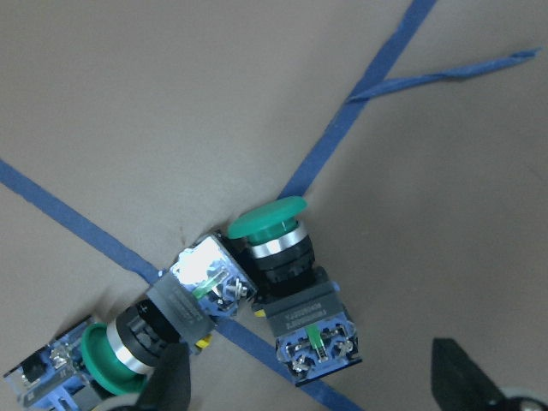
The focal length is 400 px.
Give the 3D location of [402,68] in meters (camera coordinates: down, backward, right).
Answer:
(-0.069, -0.197, 0.063)

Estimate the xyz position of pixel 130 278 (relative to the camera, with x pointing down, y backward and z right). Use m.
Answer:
(0.036, -0.201, -0.074)

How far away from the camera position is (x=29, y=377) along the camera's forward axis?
16.7 cm

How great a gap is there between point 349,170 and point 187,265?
91 millimetres

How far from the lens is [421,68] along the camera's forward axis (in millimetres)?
197

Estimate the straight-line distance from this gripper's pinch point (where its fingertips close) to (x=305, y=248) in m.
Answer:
0.041

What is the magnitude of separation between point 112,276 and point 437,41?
7.87 inches

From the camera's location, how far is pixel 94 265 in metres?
0.200

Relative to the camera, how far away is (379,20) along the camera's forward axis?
0.196 meters

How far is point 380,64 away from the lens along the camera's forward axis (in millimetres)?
197

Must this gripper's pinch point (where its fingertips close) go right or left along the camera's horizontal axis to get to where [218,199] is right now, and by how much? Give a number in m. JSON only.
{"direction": "left", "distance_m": 0.041}

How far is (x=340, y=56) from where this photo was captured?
19.6 cm

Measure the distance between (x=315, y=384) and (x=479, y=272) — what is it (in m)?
0.102

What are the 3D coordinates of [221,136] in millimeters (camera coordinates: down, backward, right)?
(-35, -198, -27)

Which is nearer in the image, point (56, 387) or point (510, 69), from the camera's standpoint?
point (56, 387)

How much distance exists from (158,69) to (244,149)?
5.7 cm

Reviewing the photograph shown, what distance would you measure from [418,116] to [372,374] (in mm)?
133

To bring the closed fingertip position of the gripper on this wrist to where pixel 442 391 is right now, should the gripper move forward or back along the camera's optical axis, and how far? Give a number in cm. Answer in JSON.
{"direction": "back", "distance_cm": 2.4}

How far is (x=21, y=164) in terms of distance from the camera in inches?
7.76

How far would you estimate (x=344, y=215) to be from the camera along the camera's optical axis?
20.0 centimetres

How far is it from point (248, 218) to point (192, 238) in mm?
43

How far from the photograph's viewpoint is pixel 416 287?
0.203 m

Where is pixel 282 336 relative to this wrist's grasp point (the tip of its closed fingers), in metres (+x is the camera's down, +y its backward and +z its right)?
(-0.002, -0.011, -0.010)
